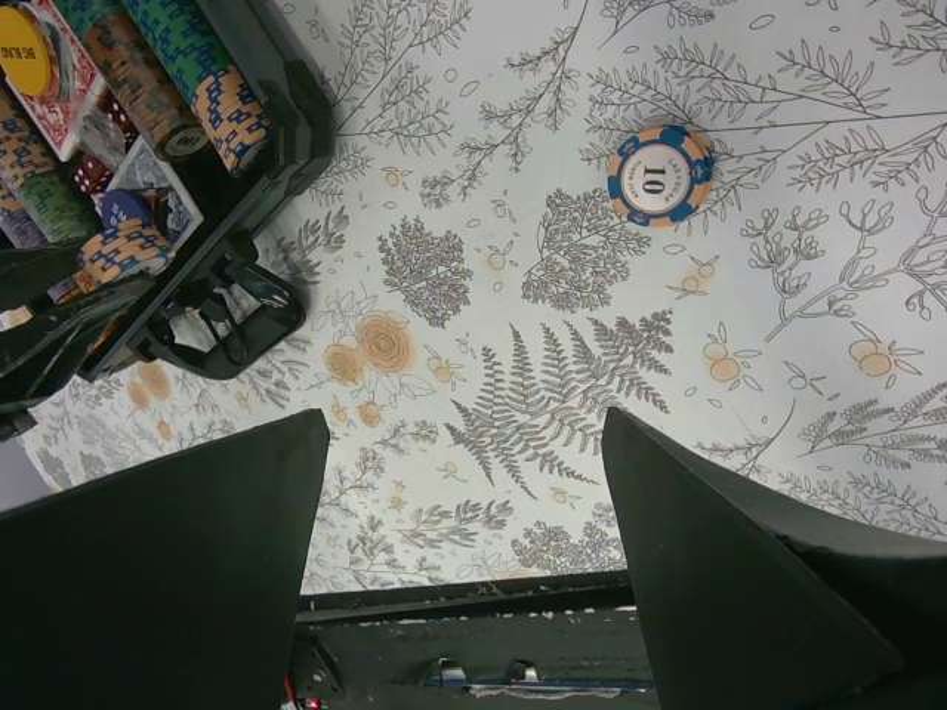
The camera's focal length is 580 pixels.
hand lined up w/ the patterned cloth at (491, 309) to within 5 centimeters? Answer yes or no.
no
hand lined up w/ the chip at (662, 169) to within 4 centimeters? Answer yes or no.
no
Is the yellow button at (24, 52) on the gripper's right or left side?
left
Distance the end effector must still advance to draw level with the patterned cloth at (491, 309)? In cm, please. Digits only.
14
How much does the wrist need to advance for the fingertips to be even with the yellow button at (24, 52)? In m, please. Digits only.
0.29
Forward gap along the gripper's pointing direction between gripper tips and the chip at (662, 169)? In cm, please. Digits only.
13
